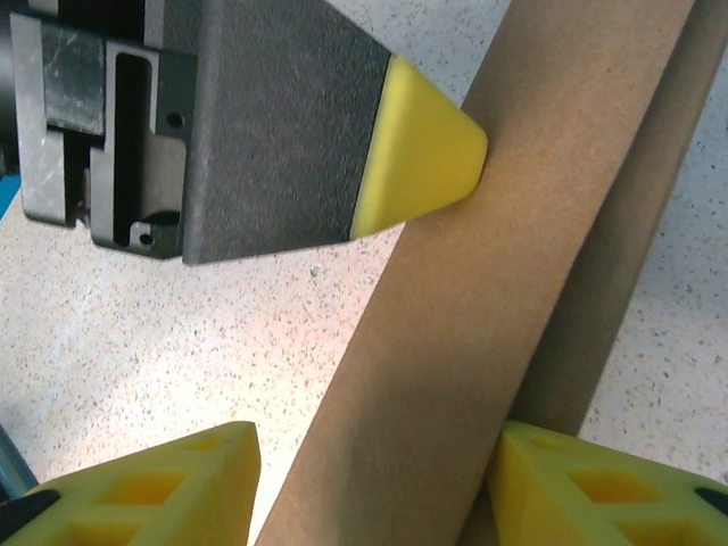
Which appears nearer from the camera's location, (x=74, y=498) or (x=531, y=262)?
(x=74, y=498)

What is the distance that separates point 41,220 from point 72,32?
0.040 meters

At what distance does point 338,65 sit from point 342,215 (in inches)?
1.06

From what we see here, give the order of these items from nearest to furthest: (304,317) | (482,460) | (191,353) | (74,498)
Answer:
(74,498) → (482,460) → (304,317) → (191,353)

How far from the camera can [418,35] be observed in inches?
13.43

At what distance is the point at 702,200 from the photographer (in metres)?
0.231

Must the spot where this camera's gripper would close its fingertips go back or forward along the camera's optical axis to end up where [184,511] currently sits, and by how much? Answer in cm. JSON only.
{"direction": "back", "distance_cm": 3.3}

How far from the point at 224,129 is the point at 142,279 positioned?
368 millimetres

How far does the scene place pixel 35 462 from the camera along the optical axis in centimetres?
39.7

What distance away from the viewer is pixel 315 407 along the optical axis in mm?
294

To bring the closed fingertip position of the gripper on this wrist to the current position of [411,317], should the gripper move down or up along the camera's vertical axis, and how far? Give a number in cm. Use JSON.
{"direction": "up", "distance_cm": 2.5}

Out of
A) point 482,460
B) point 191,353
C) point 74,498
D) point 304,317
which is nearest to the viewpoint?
point 74,498

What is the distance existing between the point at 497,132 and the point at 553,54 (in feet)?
0.071

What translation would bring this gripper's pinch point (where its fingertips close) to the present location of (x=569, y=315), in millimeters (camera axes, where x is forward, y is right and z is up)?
(5, 44, 26)

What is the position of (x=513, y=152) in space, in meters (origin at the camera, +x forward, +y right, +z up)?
(0.103, 0.034, 0.029)

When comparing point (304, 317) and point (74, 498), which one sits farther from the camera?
point (304, 317)

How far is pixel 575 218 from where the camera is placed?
89 mm

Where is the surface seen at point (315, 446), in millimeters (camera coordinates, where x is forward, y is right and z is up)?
(112, -13, -43)

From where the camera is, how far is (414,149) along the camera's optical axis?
8.7 centimetres

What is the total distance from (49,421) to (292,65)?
46.1 centimetres

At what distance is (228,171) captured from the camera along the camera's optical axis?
8.3 cm

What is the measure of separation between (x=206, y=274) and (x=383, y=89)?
32.1 centimetres

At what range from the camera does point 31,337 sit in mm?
452

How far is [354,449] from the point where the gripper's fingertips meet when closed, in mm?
13

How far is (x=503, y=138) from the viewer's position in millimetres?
106

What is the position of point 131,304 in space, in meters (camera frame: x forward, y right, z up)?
(0.399, -0.211, -0.024)
